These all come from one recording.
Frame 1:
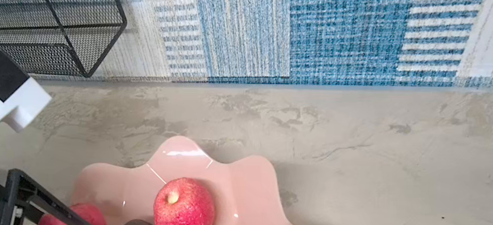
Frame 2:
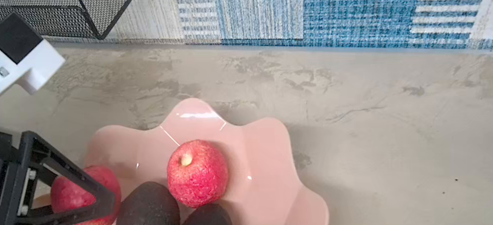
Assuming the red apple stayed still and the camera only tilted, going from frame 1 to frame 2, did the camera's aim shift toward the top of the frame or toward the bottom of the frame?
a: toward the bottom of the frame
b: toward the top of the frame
a: toward the bottom of the frame
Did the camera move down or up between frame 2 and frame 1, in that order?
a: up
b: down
a: up
